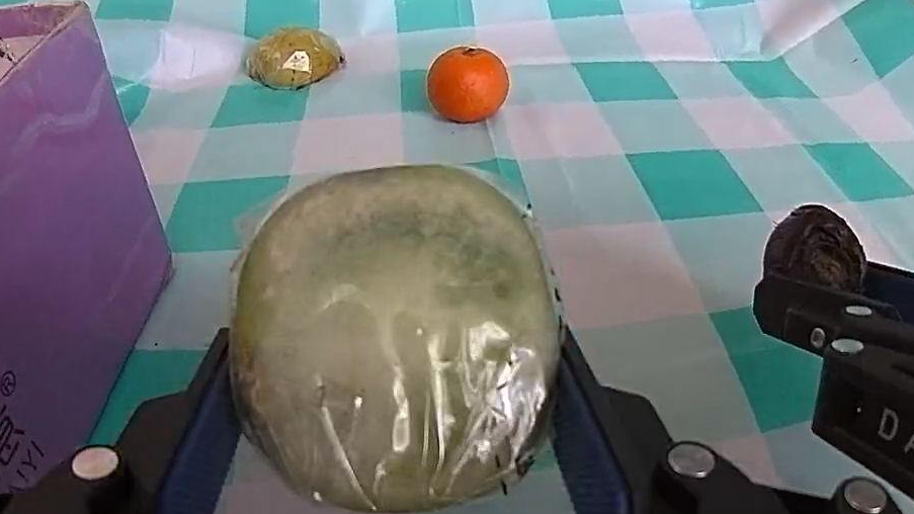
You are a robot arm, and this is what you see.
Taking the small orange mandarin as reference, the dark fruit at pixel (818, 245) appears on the right side in the photo.
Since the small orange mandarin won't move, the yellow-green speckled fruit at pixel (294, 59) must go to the right in the image to meet it.
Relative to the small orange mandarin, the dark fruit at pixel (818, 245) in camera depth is closer.
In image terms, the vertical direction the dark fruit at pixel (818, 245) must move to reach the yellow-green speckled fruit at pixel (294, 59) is up.
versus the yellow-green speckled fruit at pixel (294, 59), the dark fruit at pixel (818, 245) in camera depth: closer
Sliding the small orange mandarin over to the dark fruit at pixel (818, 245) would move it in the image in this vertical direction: down.
